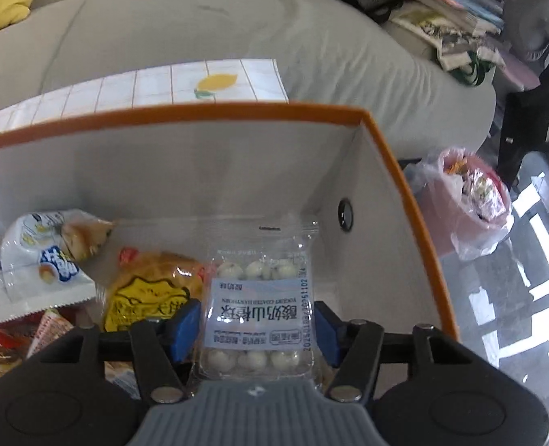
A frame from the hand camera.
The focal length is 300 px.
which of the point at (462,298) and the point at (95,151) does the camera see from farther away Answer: point at (462,298)
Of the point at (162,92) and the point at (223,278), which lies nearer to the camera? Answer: point at (223,278)
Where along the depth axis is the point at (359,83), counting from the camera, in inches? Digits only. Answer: 20.2
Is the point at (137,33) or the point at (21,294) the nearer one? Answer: point at (21,294)
